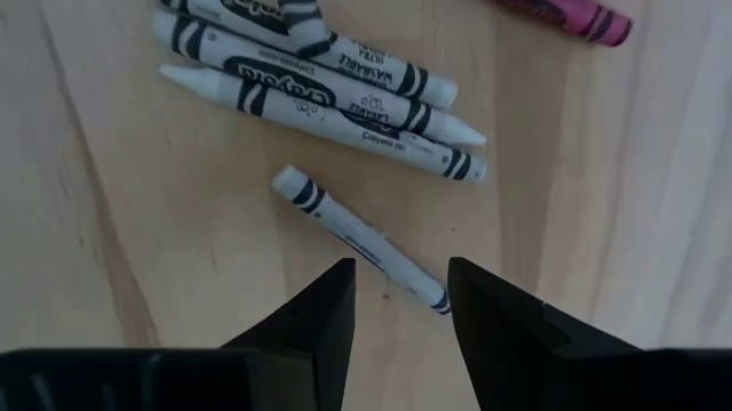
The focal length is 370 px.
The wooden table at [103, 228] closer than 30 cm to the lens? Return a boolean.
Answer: true
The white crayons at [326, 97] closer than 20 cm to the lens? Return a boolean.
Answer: true
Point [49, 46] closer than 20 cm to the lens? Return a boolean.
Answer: true
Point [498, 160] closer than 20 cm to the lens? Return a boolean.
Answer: true
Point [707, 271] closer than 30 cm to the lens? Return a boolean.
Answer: true
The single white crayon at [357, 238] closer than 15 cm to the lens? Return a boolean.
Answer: true
